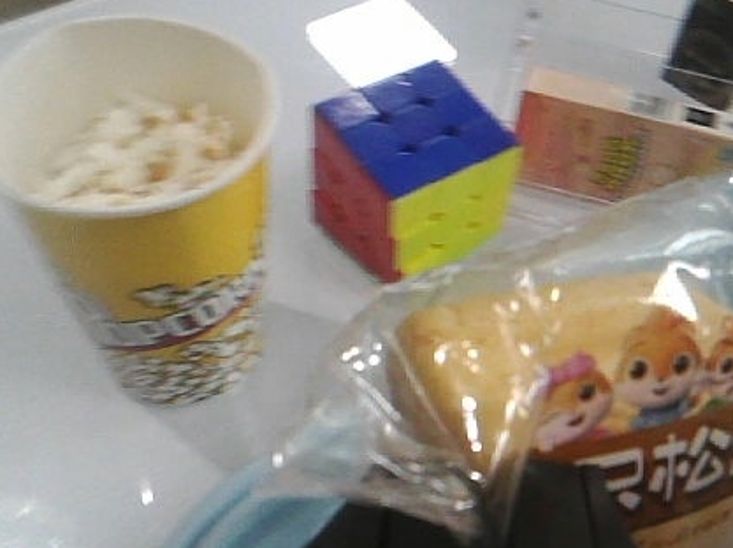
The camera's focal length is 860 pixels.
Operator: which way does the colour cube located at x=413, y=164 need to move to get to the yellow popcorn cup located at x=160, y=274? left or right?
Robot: left
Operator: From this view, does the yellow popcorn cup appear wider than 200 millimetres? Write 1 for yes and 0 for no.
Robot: 0
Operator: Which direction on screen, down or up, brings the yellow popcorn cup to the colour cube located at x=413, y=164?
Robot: up
